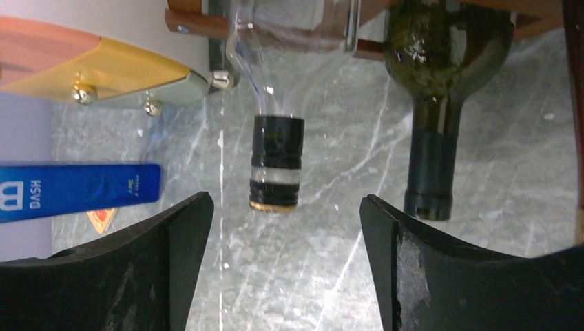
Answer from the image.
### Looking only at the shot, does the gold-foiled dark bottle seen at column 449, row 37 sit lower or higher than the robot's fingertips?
higher

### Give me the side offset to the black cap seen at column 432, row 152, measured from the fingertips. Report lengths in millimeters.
right: 89 millimeters

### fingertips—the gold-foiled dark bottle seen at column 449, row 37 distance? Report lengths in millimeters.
~130 millimeters

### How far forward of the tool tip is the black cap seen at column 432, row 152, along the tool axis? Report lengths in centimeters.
~4.3 centimeters

